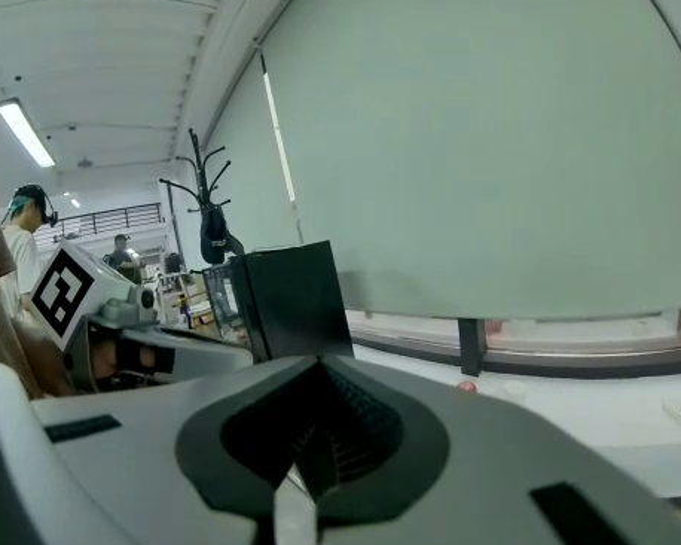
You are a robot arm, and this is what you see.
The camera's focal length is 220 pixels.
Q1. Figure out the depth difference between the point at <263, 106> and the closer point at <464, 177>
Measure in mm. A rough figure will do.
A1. approximately 596 mm

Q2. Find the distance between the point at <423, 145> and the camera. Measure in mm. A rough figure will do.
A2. approximately 667 mm

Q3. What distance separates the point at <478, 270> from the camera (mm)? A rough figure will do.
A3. approximately 669 mm

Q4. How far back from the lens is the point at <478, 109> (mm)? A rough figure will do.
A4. approximately 510 mm

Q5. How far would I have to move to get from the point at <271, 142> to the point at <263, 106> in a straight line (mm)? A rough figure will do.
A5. approximately 281 mm

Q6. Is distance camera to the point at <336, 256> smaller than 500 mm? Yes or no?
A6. no

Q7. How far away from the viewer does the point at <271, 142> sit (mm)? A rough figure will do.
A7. approximately 1252 mm

